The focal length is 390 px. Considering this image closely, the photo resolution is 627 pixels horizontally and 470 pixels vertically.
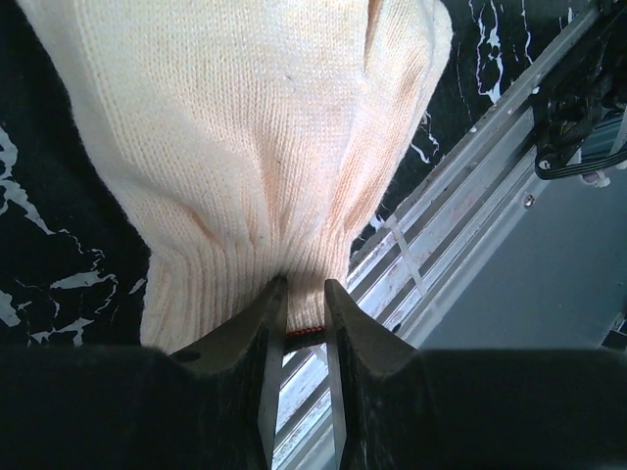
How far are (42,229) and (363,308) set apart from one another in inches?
5.72

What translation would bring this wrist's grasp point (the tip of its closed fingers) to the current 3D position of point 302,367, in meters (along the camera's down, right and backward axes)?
(0.043, -0.001, -0.035)

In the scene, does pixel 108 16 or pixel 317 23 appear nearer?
pixel 108 16

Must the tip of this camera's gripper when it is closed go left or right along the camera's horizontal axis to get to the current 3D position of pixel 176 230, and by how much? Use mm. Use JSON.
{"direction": "left", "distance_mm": 37}

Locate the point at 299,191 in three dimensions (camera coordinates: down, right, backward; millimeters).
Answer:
(-15, -2, -122)

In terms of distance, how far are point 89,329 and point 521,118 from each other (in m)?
0.256

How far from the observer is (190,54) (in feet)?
0.330

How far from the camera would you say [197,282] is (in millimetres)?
118

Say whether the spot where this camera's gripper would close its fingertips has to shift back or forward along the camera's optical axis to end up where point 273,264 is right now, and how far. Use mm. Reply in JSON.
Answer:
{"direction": "back", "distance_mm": 22}

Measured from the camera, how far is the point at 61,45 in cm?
9.0

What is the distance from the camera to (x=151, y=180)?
103mm

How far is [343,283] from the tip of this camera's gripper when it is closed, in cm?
1.5

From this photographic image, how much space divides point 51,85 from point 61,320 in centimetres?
6.5

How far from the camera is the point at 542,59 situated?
0.754 ft

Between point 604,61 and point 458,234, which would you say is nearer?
point 458,234

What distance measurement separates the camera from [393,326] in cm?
22.1

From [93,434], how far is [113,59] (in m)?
0.093

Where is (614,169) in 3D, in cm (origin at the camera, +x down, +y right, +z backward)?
(-6.5, 29.5, -36.2)

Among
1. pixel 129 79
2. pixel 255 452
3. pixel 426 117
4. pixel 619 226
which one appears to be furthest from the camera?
pixel 619 226

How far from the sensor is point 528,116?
0.793 feet

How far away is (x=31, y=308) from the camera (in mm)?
107

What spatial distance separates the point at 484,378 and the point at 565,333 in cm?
49.7

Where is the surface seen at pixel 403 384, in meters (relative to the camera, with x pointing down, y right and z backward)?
(0.015, 0.010, -0.040)

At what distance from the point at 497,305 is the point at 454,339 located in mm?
54

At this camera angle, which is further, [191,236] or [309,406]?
[309,406]

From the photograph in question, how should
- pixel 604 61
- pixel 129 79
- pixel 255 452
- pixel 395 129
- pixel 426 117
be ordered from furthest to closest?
pixel 604 61, pixel 426 117, pixel 395 129, pixel 129 79, pixel 255 452

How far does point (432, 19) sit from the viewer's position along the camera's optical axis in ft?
0.515
